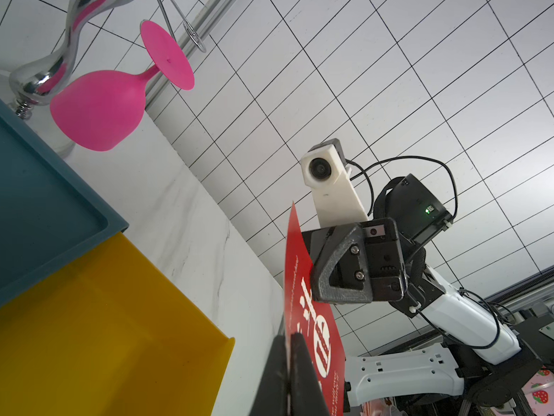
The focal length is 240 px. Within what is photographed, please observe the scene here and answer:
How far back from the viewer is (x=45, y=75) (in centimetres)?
33.5

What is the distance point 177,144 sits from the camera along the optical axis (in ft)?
2.326

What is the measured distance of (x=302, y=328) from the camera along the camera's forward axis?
0.127 meters

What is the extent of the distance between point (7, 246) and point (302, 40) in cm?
62.4

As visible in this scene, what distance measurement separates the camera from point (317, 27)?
55.3cm

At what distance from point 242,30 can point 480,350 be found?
2.508ft

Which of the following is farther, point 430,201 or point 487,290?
point 487,290

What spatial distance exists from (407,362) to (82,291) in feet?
1.614

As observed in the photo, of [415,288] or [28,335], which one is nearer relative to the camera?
[28,335]

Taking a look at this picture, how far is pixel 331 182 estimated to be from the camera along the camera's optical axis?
0.712ft

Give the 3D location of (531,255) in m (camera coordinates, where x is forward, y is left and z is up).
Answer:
(0.570, -0.631, -0.110)

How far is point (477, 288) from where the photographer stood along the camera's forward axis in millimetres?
618

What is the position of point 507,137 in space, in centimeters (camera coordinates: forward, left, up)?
(52.2, -52.2, 15.0)

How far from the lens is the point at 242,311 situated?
1.787ft

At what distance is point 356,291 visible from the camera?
0.624 ft

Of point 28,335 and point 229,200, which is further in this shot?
point 229,200

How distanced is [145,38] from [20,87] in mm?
210

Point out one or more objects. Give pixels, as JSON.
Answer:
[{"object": "postcard", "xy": [295, 252]}]
